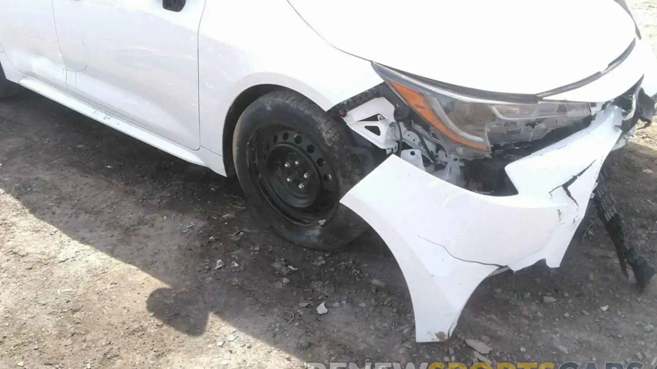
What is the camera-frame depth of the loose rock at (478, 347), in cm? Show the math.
Edge pixels: (466, 338), (487, 354)
Actual size across the line of sight ≈ 10.0 cm
Size in the image = √((487 − 466)² + (354 − 338)²) = 26 px
Focal length ≈ 660 px
Depth = focal length × actual size ÷ size in the image = 660 × 10.0 ÷ 26 = 253.8 cm
